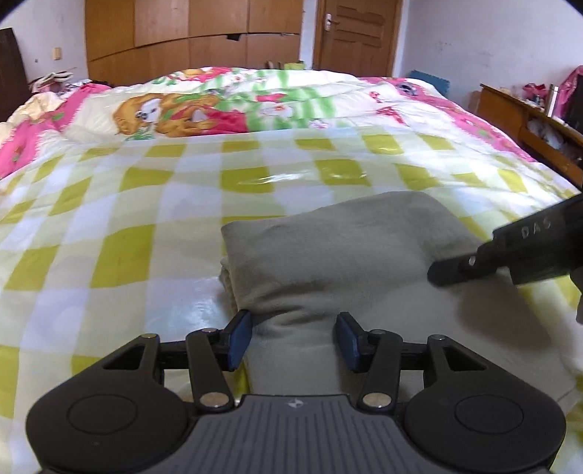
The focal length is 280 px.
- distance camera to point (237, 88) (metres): 0.71
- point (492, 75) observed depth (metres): 1.36
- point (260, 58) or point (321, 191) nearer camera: point (321, 191)
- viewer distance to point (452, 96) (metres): 1.83
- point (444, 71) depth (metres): 1.84
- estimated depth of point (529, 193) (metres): 0.34
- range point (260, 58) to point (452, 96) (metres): 1.59
